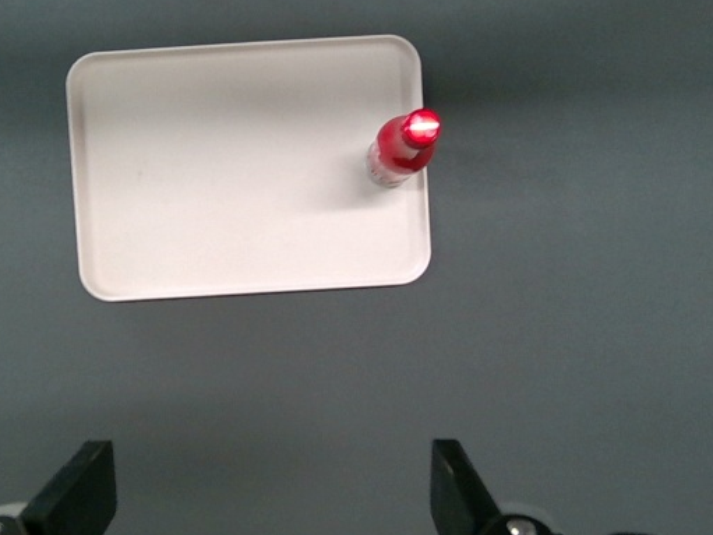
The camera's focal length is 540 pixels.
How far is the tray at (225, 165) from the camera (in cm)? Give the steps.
True size: about 26.9 cm
Edge pixels: (248, 44), (263, 292)
Apparent size = sqrt((263 - 248)^2 + (292 - 44)^2) = 248 px
Depth = focal length * true size / apparent size = 540 * 26.9 / 248 = 58.6 cm
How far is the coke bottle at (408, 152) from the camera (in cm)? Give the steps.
True size: about 5.0 cm
Edge pixels: (389, 122), (420, 170)
Apparent size = sqrt((420 - 389)^2 + (170 - 122)^2) = 57 px
Depth = focal length * true size / apparent size = 540 * 5.0 / 57 = 47.4 cm
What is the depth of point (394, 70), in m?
0.580
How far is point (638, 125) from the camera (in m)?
0.584
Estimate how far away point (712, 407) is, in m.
0.591
